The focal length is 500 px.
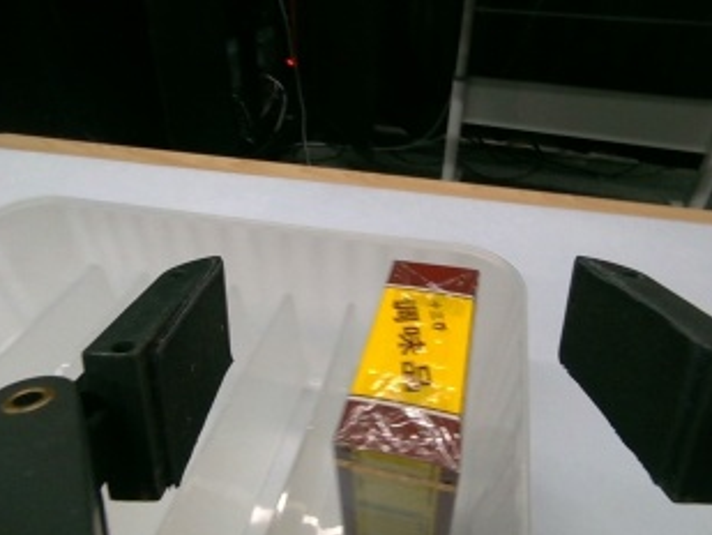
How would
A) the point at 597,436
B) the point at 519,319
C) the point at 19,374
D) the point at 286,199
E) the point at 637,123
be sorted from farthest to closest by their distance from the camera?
the point at 637,123, the point at 286,199, the point at 597,436, the point at 19,374, the point at 519,319

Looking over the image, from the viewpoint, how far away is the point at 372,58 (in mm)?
1589

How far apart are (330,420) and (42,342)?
12.8 cm

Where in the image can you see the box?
(418, 386)

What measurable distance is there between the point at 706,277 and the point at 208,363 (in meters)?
0.349

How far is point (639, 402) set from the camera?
8.0 centimetres

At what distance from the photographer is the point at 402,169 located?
1.907 m

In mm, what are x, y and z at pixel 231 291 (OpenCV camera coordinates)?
(-58, 11, 232)

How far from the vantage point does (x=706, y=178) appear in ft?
4.922

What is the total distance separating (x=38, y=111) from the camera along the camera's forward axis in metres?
1.284

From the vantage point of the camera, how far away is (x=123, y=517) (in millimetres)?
201

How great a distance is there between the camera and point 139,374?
0.213 feet

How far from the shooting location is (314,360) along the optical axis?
242 mm

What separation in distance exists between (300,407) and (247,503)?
0.053 m

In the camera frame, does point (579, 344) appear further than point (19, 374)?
No

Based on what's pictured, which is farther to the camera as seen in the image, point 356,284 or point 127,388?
point 356,284

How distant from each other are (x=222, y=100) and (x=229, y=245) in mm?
1473

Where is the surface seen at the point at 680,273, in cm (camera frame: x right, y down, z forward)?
(21.4, 0.4, 33.0)
